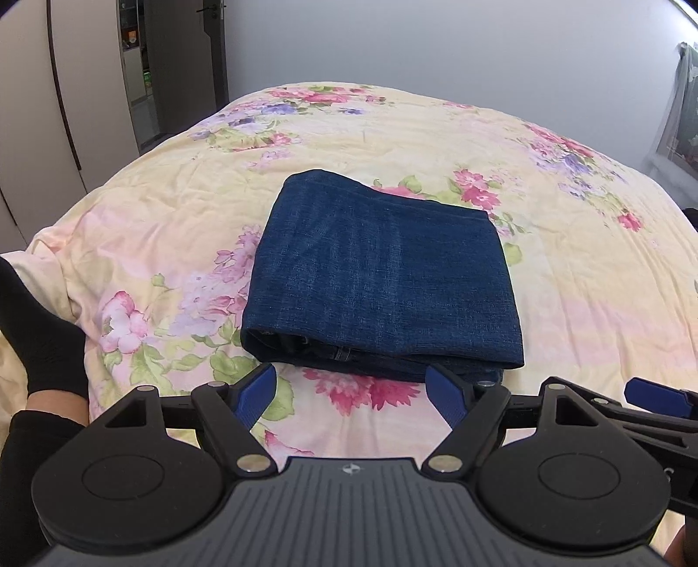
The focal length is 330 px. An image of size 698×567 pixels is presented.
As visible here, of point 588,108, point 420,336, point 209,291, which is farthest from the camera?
point 588,108

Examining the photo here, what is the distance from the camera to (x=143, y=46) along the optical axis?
2.361 meters

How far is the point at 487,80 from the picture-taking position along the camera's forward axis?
4.952 feet

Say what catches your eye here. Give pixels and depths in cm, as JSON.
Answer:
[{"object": "dark blue denim pants", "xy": [379, 279], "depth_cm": 24.0}, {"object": "floral bedspread", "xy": [589, 271], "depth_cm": 37.6}]

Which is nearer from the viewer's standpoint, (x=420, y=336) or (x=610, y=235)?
(x=420, y=336)

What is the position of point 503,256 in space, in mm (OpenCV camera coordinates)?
(142, -32, 272)

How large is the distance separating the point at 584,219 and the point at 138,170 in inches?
32.97

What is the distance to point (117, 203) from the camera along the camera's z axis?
373 mm

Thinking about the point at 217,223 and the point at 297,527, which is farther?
the point at 217,223

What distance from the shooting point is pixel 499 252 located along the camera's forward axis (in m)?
0.275

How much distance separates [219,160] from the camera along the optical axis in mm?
515

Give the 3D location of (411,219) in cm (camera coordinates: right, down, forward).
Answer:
(6.0, -6.7, 29.4)

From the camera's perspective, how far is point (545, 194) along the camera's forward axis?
523 millimetres

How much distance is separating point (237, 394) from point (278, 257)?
0.146 meters

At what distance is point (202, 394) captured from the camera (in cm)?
8.7

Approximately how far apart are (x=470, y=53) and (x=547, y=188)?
1497 mm

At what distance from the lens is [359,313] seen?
0.216 metres

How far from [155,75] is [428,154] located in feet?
7.891
